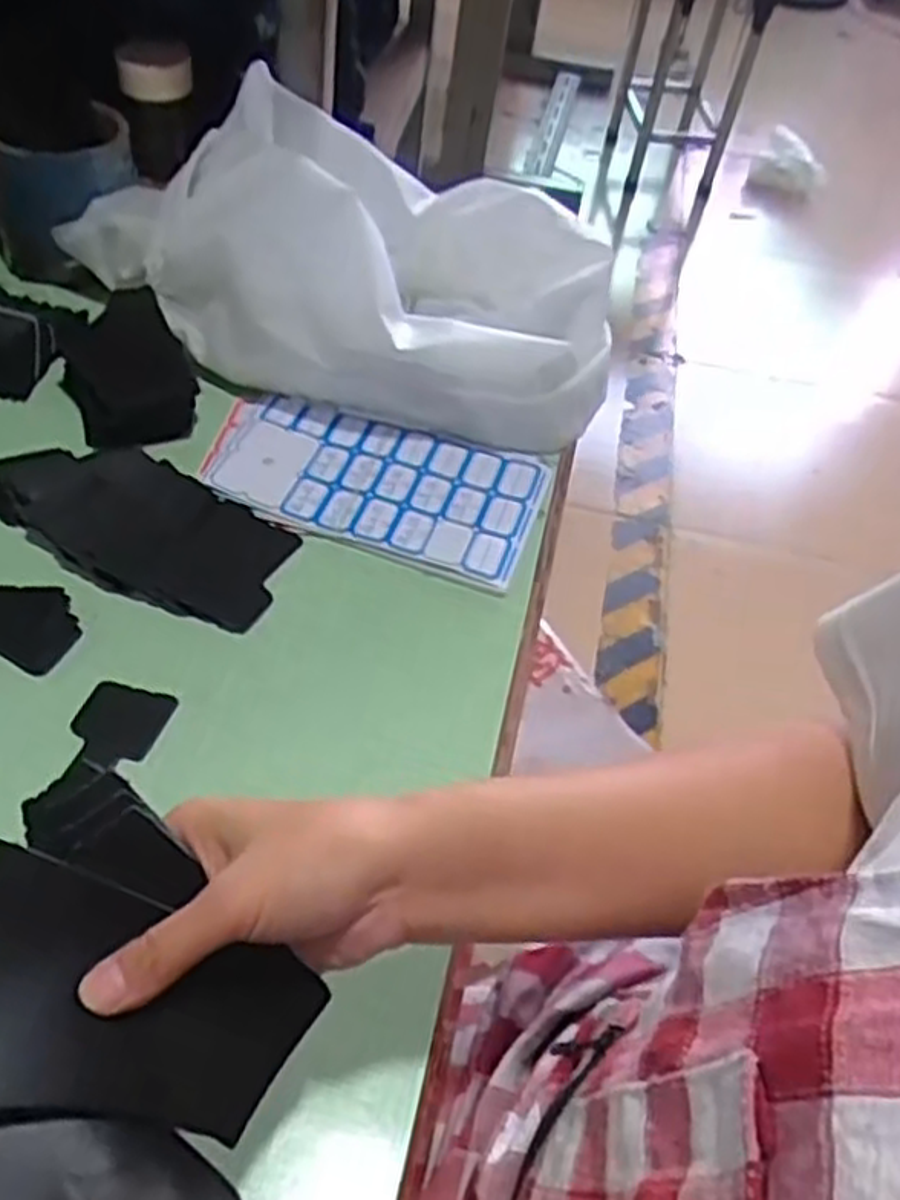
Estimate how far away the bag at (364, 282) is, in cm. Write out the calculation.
Edges: (96, 199), (589, 425)
Real size ~ 39.1 cm
Size in the image = sqrt((589 - 96)**2 + (425 - 199)**2) = 542 px
Focal length ~ 1010 px
Depth = focal length * real size / size in the image = 1010 * 39.1 / 542 = 72.9 cm
